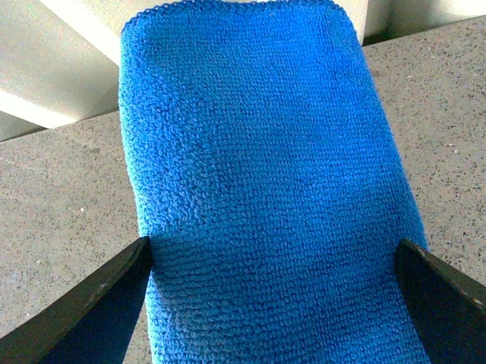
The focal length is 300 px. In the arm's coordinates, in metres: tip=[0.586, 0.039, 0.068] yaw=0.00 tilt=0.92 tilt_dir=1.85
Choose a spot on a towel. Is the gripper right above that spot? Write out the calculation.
Towel: at (277, 208)
Going straight down, the gripper lands at: (269, 250)
Offset right in the picture ≈ 0.005 m
Offset up in the picture ≈ 0.012 m
Picture right, in the arm's axes = (cos(yaw), sin(yaw)) = (cos(0.00), sin(0.00)) = (1.000, 0.000)
Picture up, in the arm's axes = (-sin(yaw), cos(yaw)) = (0.000, 1.000)
Move = offset right * picture right + offset up * picture up = 0.005 * (1.000, 0.000) + 0.012 * (0.000, 1.000) = (0.005, 0.012) m
New position = tip + move = (0.586, 0.039) + (0.005, 0.012) = (0.591, 0.051) m
Length of the move = sqrt(0.005^2 + 0.012^2) = 0.013 m
Lined up (within 0.02 m)? 0.013 < 0.02, so yes
